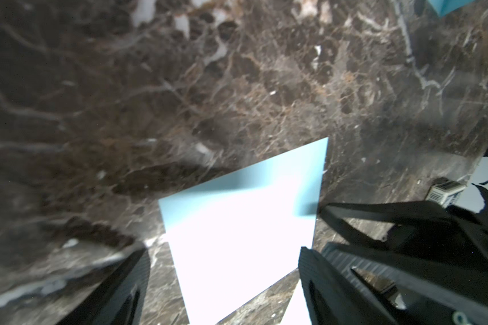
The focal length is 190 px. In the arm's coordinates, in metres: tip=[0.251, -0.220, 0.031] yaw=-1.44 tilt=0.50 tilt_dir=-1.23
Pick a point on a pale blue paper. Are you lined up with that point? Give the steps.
Pale blue paper: at (240, 230)
Going straight down, the gripper lands at: (207, 231)
Gap right in the picture ≈ 0.022 m
Gap up in the picture ≈ -0.009 m
Picture right, in the arm's axes = (cos(yaw), sin(yaw)) = (cos(-1.44), sin(-1.44)) = (0.130, -0.991)
Picture up, in the arm's axes = (-sin(yaw), cos(yaw)) = (0.991, 0.130)
Move = gap right * picture right + gap up * picture up = 0.022 * (0.130, -0.991) + (-0.009) * (0.991, 0.130) = (-0.006, -0.023) m
Target = tip + move = (0.251, -0.220) + (-0.006, -0.023) = (0.245, -0.243) m
Length of the move = sqrt((-0.006)^2 + (-0.023)^2) = 0.024 m
Lined up (within 0.02 m)? 0.024 >= 0.02, so no
